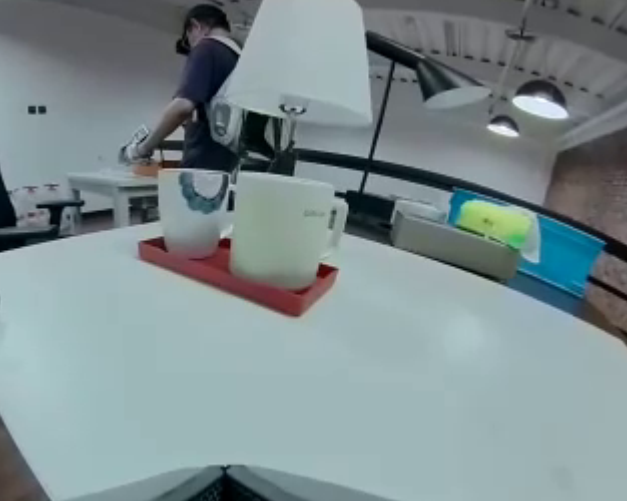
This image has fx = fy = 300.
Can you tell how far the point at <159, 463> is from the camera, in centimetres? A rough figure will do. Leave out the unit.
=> 9
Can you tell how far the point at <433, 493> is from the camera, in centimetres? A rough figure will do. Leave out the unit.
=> 11
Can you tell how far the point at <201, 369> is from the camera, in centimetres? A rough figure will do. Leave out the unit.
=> 16
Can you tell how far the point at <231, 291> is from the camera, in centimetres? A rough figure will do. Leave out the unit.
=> 27
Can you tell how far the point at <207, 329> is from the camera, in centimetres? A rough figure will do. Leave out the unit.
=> 20
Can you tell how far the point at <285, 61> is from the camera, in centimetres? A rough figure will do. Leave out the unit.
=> 37
